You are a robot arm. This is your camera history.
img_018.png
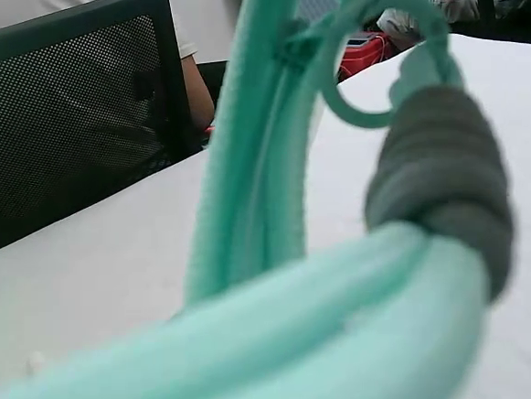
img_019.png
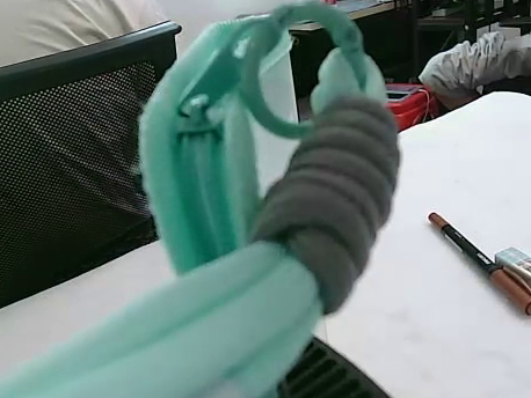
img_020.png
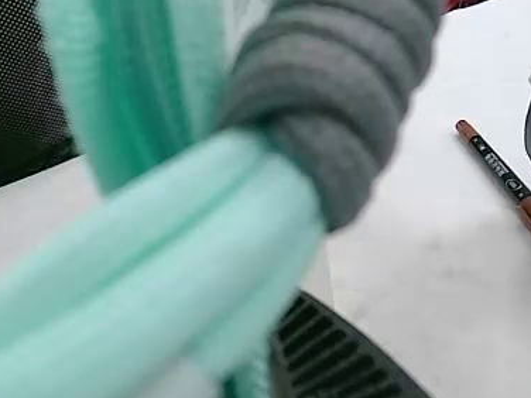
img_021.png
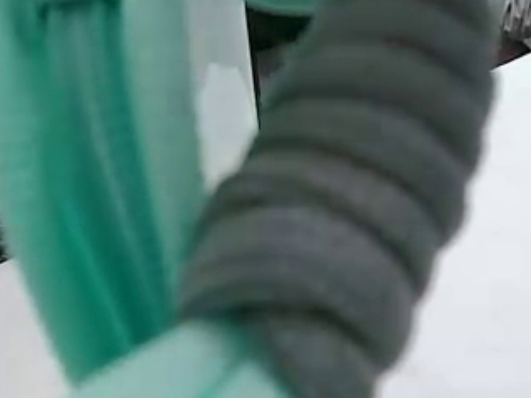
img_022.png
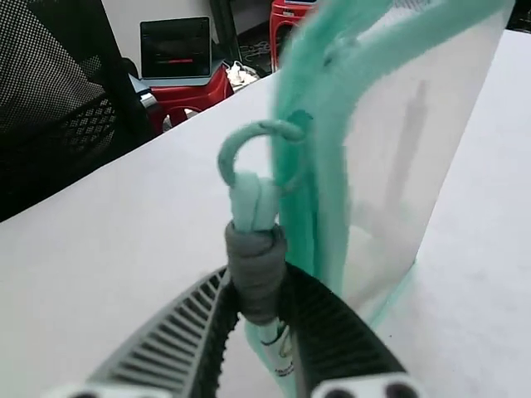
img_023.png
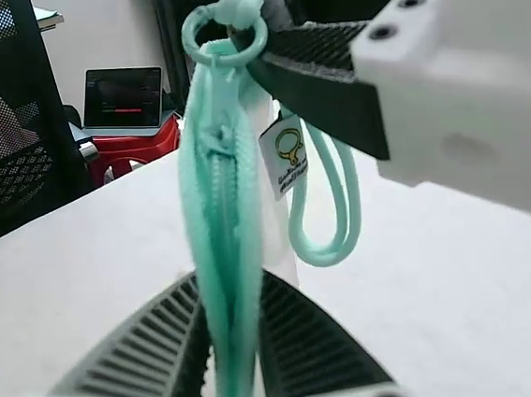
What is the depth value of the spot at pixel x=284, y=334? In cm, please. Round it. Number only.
10
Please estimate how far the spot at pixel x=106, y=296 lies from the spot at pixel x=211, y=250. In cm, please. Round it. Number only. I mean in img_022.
9
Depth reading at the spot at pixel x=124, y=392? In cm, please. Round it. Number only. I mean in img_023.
8
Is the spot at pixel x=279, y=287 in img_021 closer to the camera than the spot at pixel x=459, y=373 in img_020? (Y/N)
Y.
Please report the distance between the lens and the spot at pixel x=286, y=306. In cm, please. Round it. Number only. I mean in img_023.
11
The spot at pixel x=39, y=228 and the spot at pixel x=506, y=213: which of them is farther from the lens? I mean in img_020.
spot at pixel x=39, y=228
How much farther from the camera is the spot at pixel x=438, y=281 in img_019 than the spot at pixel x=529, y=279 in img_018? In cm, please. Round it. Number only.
7
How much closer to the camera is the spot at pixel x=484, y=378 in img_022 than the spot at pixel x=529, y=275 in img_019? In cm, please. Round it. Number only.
6
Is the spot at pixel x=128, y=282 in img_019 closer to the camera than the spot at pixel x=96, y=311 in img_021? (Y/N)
N.
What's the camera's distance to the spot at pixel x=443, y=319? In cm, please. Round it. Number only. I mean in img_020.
27
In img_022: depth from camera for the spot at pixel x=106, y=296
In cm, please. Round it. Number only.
30
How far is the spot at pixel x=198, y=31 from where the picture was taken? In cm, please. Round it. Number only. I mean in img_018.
222
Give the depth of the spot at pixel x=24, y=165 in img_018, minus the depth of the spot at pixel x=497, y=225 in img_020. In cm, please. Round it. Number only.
23
